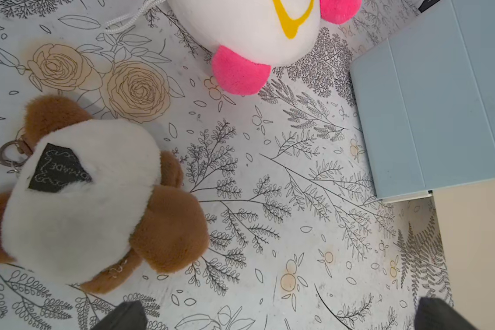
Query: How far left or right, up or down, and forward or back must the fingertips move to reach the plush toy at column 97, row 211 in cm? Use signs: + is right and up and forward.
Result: -7.7, 0.6, 3.9
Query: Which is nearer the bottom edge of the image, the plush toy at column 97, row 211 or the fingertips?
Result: the fingertips
